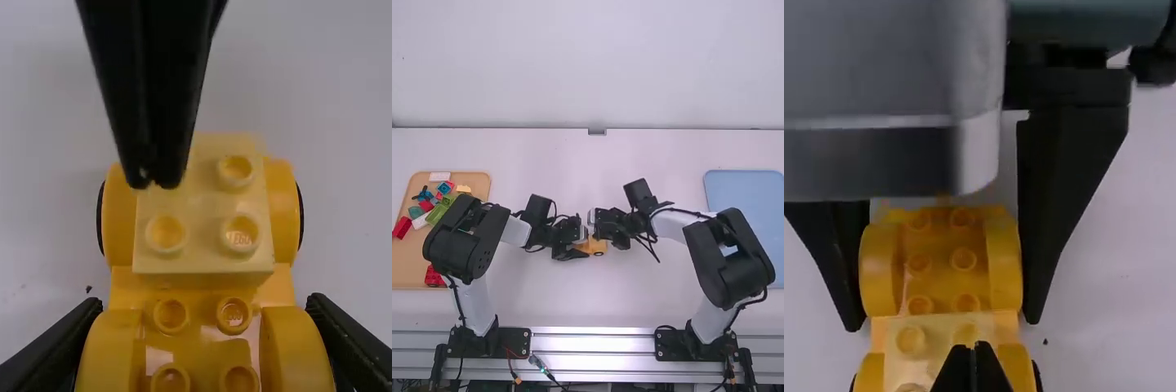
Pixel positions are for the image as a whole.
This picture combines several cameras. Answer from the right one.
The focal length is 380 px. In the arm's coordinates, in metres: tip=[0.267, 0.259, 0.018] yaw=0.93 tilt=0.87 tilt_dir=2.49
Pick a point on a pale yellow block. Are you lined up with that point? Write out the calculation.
Pale yellow block: pixel (939, 348)
Spot straight below the gripper: (970, 376)
Offset right in the picture ≈ -0.010 m
Offset up in the picture ≈ 0.007 m
Picture right, in the arm's axes = (cos(yaw), sin(yaw)) = (cos(0.93), sin(0.93)) = (0.598, 0.802)
Picture up, in the arm's axes = (-sin(yaw), cos(yaw)) = (-0.802, 0.598)
Move = offset right · picture right + offset up · picture up = -0.010 · (0.598, 0.802) + 0.007 · (-0.802, 0.598) = (-0.012, -0.004) m
Target = tip + move = (0.267, 0.259) + (-0.012, -0.004) = (0.255, 0.255) m
Length of the move = √((-0.012)² + (-0.004)²) = 0.013 m
Lined up (within 0.02 m)? 0.013 < 0.02, so yes
